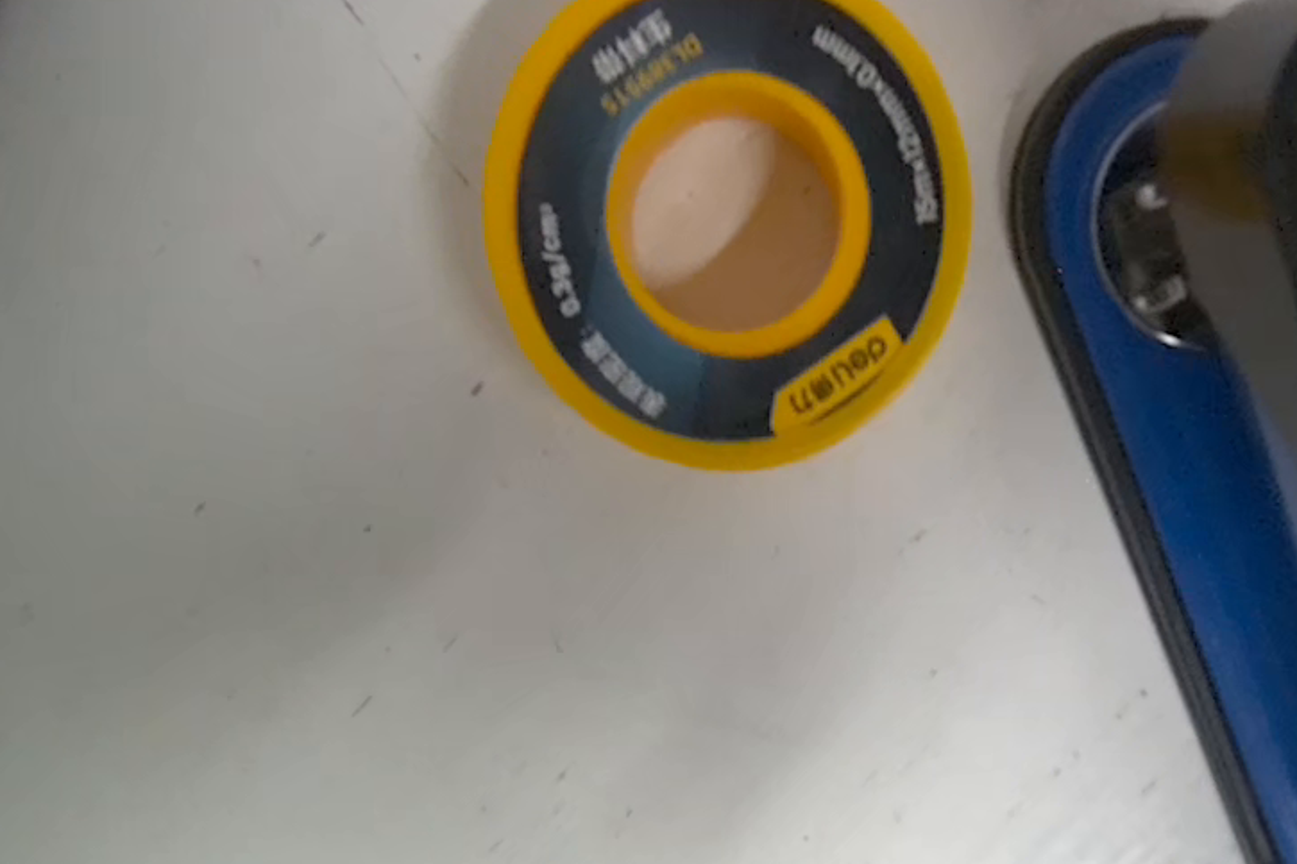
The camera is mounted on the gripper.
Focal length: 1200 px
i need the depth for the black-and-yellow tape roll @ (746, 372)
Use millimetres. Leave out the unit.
134
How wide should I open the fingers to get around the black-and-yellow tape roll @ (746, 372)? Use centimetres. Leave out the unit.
5.3
